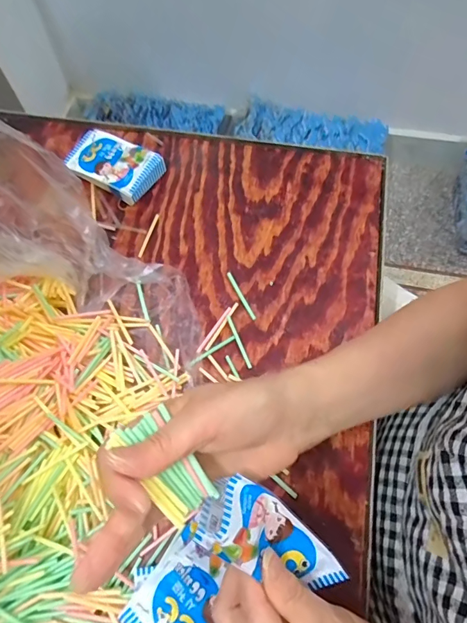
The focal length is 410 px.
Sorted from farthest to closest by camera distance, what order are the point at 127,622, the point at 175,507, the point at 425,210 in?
1. the point at 425,210
2. the point at 127,622
3. the point at 175,507

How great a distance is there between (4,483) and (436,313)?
388mm

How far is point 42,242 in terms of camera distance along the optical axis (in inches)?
16.32

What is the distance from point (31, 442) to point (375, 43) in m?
1.066

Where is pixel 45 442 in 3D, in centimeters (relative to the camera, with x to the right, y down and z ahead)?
(-17.1, 12.0, 37.7)

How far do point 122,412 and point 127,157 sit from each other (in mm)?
305

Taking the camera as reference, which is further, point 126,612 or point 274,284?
point 274,284

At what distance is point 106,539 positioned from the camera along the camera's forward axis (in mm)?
214

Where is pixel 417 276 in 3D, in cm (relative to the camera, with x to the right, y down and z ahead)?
(51.6, -9.8, 115.6)

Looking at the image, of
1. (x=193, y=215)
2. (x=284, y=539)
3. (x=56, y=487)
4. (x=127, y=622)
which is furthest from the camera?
(x=193, y=215)

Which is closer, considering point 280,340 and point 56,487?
point 56,487

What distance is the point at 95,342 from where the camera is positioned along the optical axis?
427 mm

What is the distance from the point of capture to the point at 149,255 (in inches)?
18.97

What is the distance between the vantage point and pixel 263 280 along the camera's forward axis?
1.513 feet

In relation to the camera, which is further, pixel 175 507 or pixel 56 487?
pixel 56 487

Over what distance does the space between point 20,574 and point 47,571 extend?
19 mm

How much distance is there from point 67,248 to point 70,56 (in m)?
1.123

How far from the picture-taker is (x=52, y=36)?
116.2 cm

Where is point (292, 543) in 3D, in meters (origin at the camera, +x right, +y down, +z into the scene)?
(0.039, 0.152, 0.271)

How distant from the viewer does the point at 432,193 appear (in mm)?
1251

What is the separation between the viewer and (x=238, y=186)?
0.517 m

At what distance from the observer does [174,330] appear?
43.4 centimetres

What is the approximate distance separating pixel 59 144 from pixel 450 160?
114.4 centimetres
